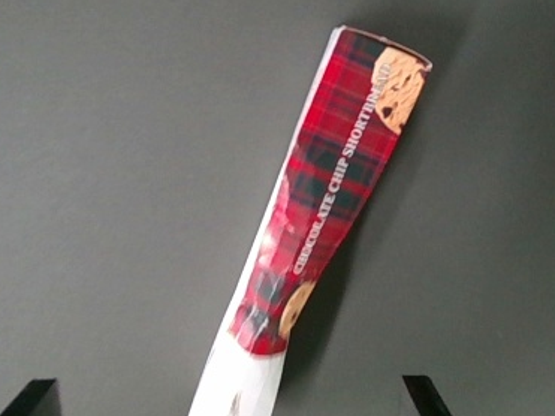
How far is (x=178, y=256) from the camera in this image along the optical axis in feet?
1.126

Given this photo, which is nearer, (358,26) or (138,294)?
(358,26)

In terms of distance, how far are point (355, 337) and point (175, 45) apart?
202 millimetres

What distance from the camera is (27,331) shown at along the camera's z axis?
356 millimetres

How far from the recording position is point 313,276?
25.5 centimetres

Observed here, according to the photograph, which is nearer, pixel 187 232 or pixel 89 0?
pixel 89 0

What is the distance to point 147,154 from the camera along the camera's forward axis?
32.5 cm

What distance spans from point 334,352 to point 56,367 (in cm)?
17.4

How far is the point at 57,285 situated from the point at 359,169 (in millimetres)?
207

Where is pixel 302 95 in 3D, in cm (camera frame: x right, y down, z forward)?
(1.4, -6.1, 31.4)

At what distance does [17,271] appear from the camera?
1.134ft

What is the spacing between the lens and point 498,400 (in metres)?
0.370

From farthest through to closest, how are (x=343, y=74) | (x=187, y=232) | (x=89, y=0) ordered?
(x=187, y=232) > (x=89, y=0) > (x=343, y=74)

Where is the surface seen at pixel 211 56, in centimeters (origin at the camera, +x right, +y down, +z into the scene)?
(-3.6, -8.2, 30.9)

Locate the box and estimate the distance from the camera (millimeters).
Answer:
[302, 264], 249 millimeters

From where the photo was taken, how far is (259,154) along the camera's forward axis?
324 millimetres

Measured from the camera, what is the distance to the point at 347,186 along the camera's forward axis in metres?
0.244

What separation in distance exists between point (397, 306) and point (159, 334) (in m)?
0.146
